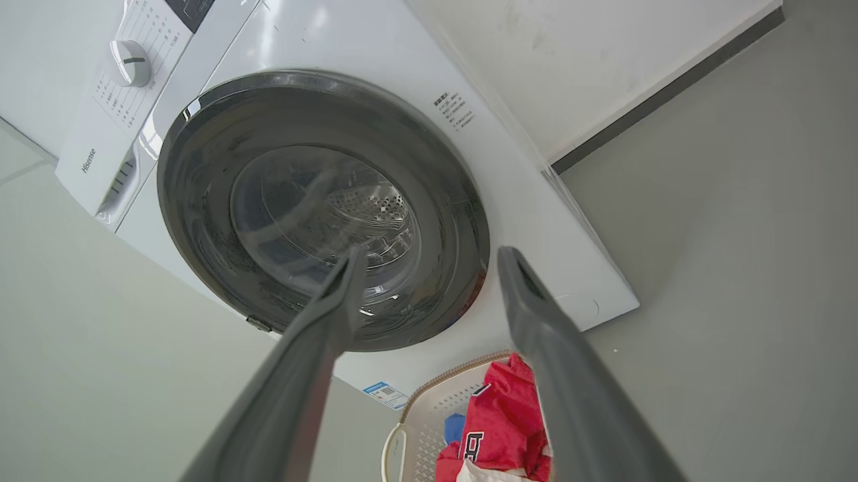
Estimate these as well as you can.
Question: i wonder if the control dial is wider than 4.3 in
Answer: No.

